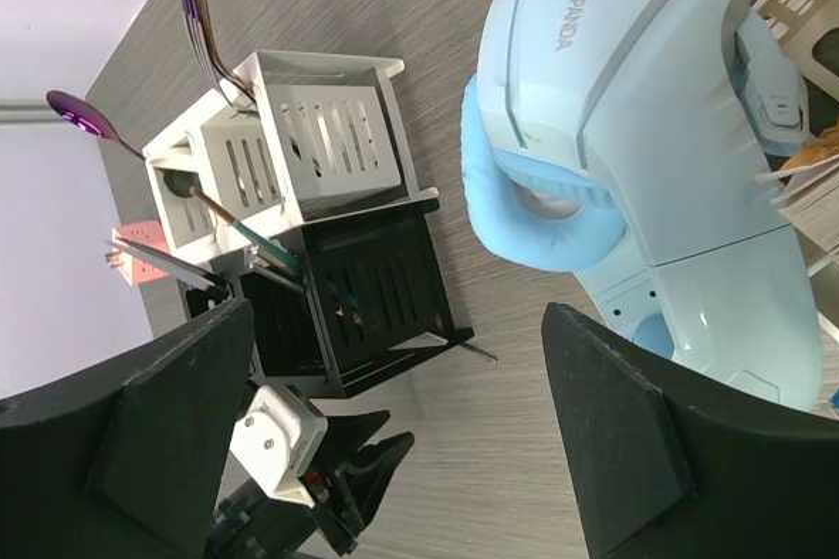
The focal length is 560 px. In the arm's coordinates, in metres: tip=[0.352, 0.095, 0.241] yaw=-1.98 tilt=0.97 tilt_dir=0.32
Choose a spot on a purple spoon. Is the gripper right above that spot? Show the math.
Purple spoon: at (70, 107)
Spot straight below the gripper: (683, 219)
Gap right in the picture ≈ -0.378 m
Gap up in the picture ≈ 0.063 m
Picture right, in the arm's axes = (cos(yaw), sin(yaw)) = (cos(-1.98), sin(-1.98)) = (-0.398, -0.917)
Picture up, in the arm's axes = (-sin(yaw), cos(yaw)) = (0.917, -0.398)
Move = gap right × picture right + gap up × picture up = -0.378 × (-0.398, -0.917) + 0.063 × (0.917, -0.398) = (0.208, 0.322) m
Goal = tip + move = (0.352, 0.095) + (0.208, 0.322) = (0.560, 0.417) m
Length of the move = √(0.208² + 0.322²) = 0.383 m
Lined up (within 0.02 m)? 0.383 ≥ 0.02, so no
